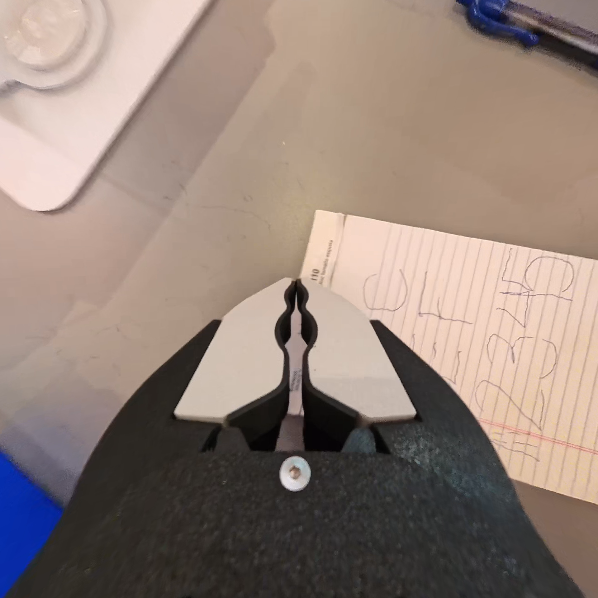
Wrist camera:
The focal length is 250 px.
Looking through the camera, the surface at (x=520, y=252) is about 14.7 cm away.
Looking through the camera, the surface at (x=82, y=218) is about 18.1 cm away.
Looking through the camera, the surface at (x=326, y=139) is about 16.3 cm away.
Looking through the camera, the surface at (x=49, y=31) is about 17.7 cm away.
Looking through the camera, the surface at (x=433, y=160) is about 15.5 cm away.
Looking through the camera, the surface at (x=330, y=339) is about 8.7 cm away.
